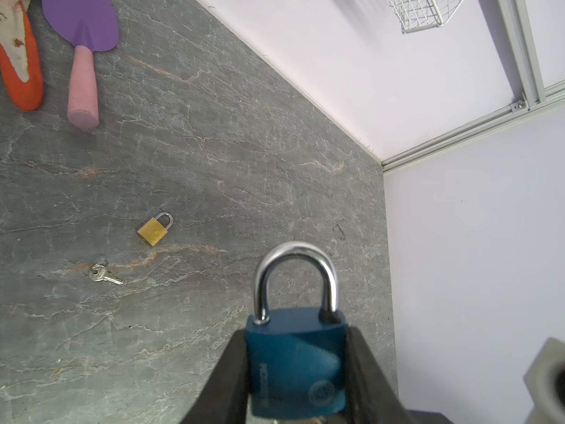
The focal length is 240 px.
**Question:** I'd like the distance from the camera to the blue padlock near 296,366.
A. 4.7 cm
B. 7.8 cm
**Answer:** B. 7.8 cm

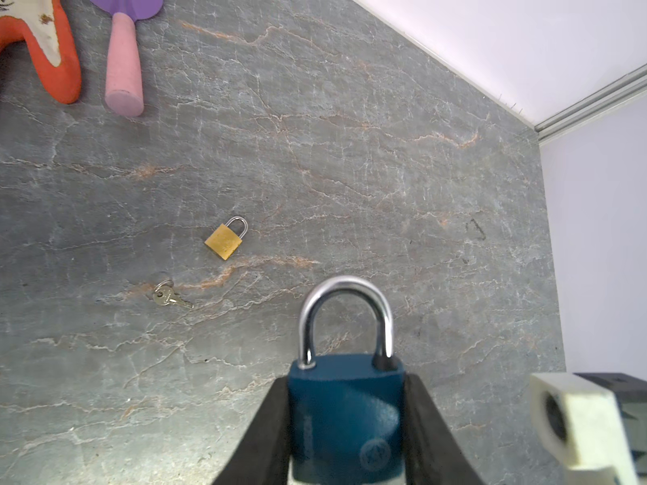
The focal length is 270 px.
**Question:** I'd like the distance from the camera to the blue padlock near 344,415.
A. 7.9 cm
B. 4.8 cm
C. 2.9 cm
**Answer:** A. 7.9 cm

